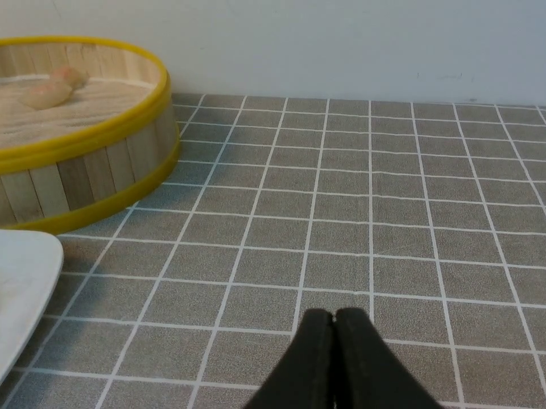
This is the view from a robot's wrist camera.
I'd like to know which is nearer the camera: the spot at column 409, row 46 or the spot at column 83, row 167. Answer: spot at column 83, row 167
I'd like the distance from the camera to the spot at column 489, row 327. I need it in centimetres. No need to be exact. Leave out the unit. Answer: 30
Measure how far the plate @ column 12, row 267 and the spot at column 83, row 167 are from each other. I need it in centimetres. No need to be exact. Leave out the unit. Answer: 8
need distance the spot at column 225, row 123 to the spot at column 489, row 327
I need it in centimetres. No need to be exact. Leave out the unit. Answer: 34
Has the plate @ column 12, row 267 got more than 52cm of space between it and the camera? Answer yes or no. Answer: No
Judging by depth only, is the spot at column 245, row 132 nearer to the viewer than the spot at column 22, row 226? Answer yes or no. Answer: No
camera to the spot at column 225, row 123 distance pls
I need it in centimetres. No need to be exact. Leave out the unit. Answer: 54
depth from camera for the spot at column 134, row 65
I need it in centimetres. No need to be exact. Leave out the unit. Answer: 51
